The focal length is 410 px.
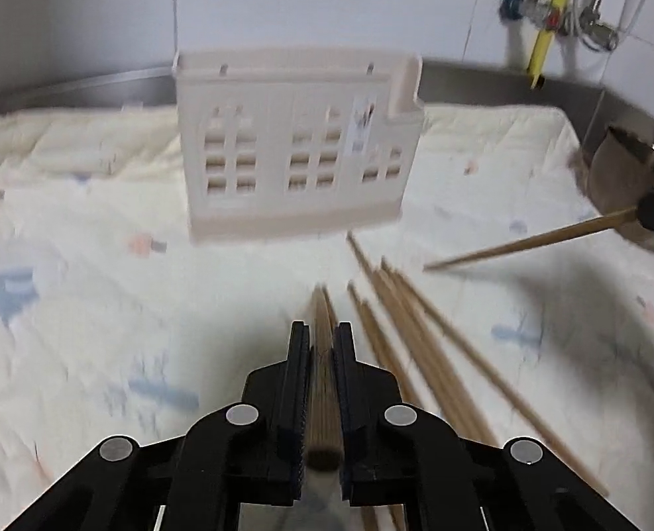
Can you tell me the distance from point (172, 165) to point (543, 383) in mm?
360

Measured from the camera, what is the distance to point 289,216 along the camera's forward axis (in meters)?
0.325

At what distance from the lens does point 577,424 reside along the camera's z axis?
232 mm

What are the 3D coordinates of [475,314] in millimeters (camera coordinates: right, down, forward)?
(114, 39, 300)

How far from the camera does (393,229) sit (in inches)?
14.27

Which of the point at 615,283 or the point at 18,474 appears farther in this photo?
the point at 615,283

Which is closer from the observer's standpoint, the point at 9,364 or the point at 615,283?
the point at 9,364

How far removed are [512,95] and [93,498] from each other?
1.849 feet

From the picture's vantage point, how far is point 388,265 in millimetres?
323

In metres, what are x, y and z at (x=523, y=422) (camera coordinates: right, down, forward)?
(0.129, 0.106, 0.235)

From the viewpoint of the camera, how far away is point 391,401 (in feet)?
0.275

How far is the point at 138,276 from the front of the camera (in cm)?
28.6

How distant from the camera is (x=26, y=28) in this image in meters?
0.244

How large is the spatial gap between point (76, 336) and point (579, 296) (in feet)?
1.352

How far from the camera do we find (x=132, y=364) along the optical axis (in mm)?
235

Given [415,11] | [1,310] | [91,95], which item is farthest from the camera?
[415,11]

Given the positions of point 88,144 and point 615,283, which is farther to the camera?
point 615,283

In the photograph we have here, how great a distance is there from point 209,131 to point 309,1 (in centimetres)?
18.8

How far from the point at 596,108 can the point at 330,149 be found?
0.537 m

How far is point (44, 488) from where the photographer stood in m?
0.163

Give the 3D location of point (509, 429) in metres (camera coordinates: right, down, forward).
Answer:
(0.118, 0.108, 0.232)

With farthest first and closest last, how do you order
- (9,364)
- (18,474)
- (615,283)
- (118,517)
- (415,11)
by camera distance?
(415,11) → (615,283) → (9,364) → (18,474) → (118,517)

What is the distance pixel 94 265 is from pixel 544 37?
579mm
